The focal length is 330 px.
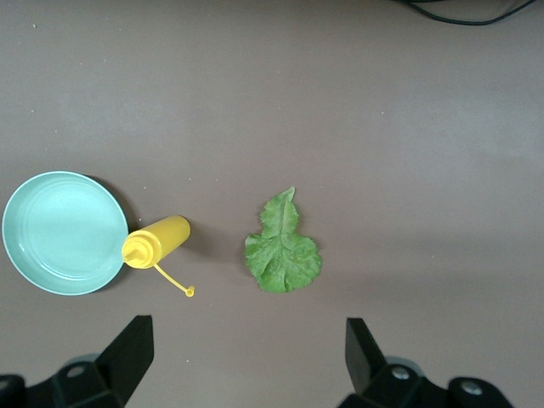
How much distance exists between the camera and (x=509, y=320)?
0.546 m

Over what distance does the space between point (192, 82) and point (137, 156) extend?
0.145 meters

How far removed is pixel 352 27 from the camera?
491 mm

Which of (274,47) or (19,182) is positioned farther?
(19,182)

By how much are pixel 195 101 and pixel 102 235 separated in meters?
0.262

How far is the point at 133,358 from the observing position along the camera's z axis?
12.9 cm

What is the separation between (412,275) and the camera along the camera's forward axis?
0.538m

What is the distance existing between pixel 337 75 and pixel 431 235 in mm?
294

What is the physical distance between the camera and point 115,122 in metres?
0.512

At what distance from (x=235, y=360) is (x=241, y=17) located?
554mm

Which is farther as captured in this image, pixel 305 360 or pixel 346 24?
pixel 305 360

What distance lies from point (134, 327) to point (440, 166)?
0.509m

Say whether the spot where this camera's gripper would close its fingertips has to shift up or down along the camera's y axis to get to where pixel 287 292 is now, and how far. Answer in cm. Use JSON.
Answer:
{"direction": "down", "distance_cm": 8.5}

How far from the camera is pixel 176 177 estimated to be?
0.522 meters

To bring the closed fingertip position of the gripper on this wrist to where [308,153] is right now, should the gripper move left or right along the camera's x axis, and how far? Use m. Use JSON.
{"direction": "right", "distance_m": 0.064}

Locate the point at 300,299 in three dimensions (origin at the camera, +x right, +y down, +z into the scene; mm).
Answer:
(44, 156, 546)

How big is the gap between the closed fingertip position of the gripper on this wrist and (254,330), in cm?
41.9

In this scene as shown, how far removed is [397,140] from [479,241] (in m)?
0.215

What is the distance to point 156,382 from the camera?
1.866ft

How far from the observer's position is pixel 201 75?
1.645 feet

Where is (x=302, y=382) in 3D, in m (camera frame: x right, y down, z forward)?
(0.048, 0.305, 0.565)

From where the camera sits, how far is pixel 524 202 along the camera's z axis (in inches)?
20.49

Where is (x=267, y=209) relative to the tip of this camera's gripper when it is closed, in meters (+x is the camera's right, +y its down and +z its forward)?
(0.000, -0.053, 0.357)

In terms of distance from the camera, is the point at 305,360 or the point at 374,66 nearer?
the point at 374,66

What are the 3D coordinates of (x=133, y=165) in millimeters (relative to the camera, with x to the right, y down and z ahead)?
(-224, -64, 521)
